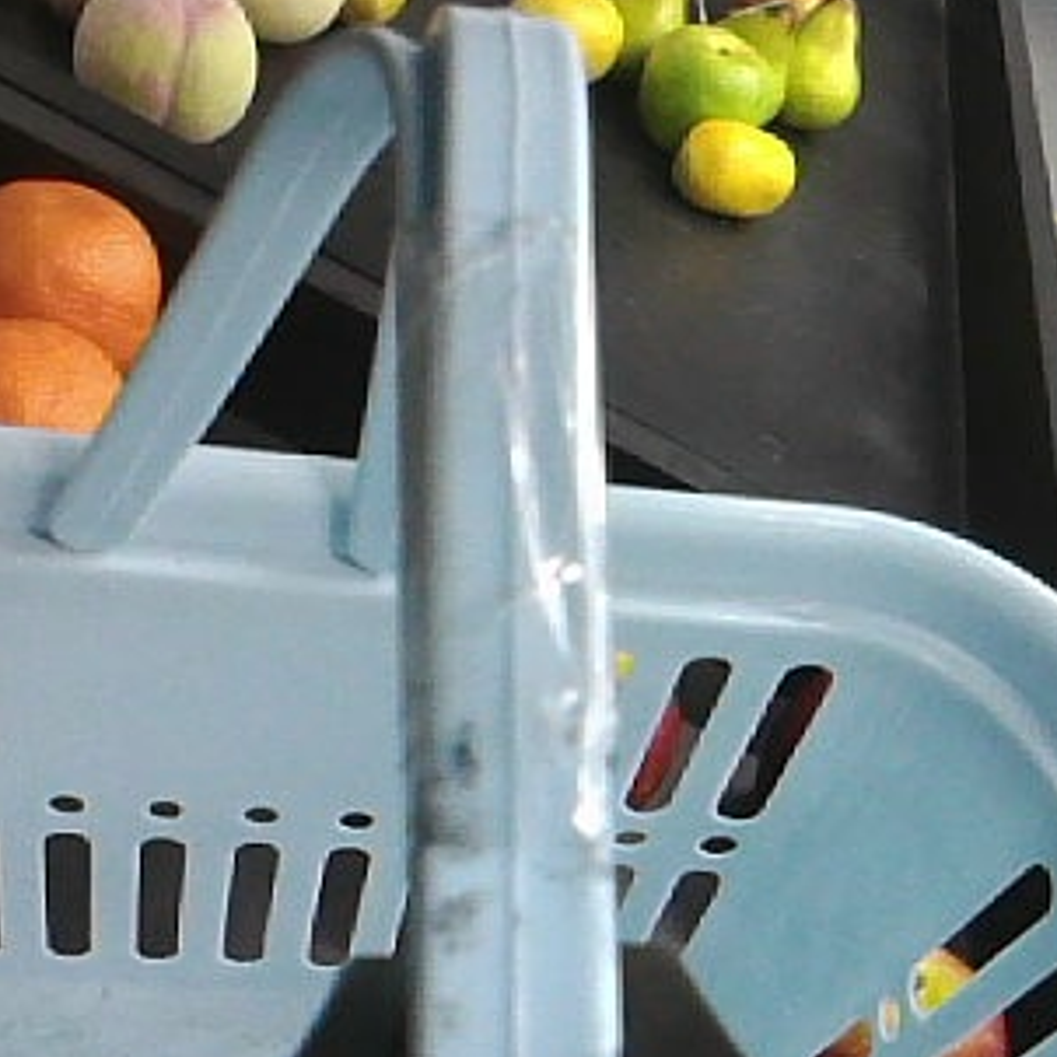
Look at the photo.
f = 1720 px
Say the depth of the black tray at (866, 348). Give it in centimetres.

The camera sees the black tray at (866, 348) at a depth of 100.0 centimetres.

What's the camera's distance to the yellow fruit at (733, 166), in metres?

Along the camera's viewing axis, the yellow fruit at (733, 166) is 1.002 metres out.

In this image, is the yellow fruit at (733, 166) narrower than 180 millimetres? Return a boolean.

true

